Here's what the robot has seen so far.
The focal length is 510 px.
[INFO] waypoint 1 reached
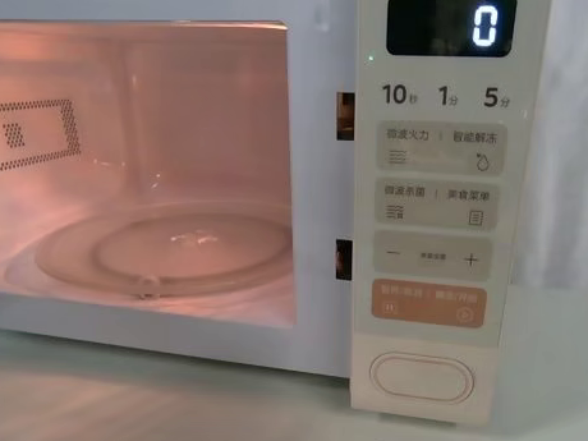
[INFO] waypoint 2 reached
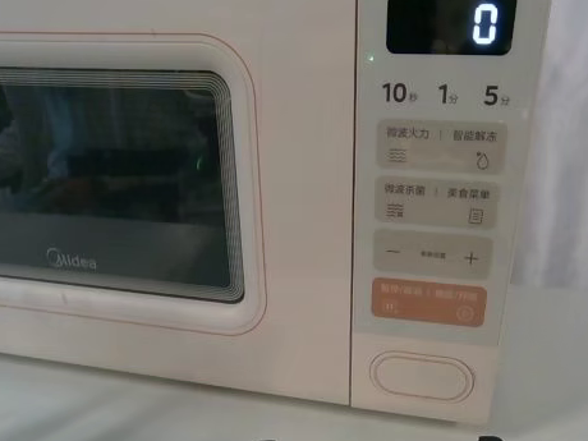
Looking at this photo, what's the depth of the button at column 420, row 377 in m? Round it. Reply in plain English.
Looks like 0.28 metres.
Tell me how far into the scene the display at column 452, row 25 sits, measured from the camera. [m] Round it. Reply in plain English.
About 0.21 metres from the camera.
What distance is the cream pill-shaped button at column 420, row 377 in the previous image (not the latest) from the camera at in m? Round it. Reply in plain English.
Maybe 0.28 metres.
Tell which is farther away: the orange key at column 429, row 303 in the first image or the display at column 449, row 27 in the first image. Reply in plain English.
Farther: the orange key
